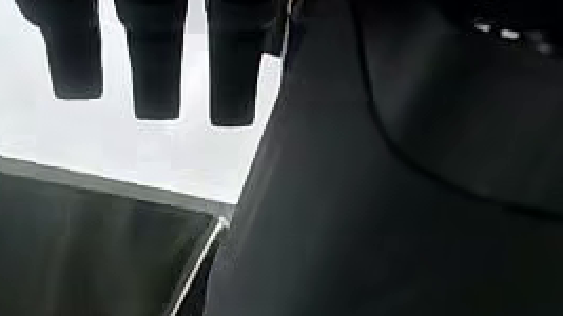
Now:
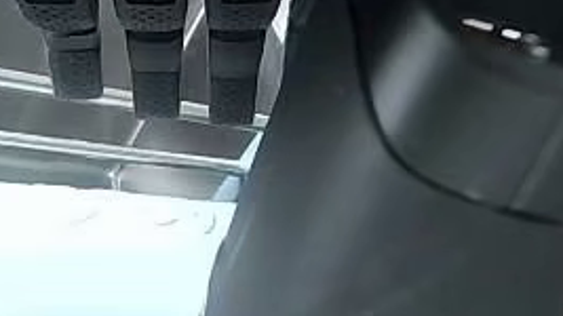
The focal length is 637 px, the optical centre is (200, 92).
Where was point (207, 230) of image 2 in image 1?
out of view
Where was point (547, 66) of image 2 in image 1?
on the gripper
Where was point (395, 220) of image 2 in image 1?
on the gripper
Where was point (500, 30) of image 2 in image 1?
on the gripper
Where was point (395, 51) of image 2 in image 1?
on the gripper
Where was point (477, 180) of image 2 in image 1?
on the gripper
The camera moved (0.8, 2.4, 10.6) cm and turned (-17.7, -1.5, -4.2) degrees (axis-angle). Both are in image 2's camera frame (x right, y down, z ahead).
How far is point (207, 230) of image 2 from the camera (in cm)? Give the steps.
Match in image 1: out of view, so can't triangulate
Depth by eye: about 18.0 cm
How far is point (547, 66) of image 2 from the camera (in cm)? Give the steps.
Match in image 1: it moves with the camera, so can't triangulate
Depth by eye: about 5.0 cm
